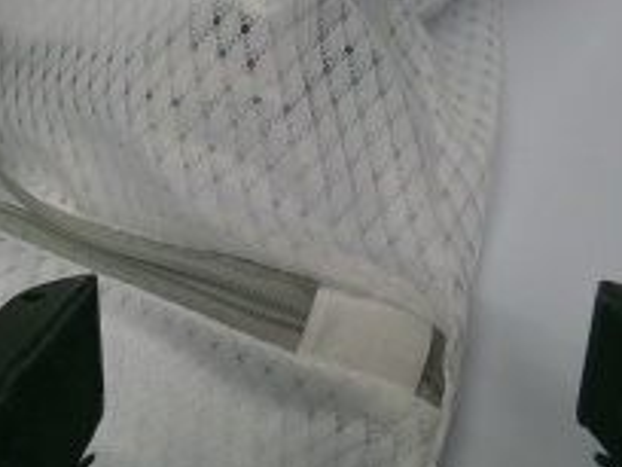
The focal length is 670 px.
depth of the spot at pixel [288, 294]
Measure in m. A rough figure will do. 0.14 meters.
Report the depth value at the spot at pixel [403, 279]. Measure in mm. 128 millimeters.
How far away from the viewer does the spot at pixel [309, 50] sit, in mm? 133 millimeters.
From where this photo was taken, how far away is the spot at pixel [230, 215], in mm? 138 millimeters.
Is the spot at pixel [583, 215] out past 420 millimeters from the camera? No.
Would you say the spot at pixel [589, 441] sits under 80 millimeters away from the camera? No.
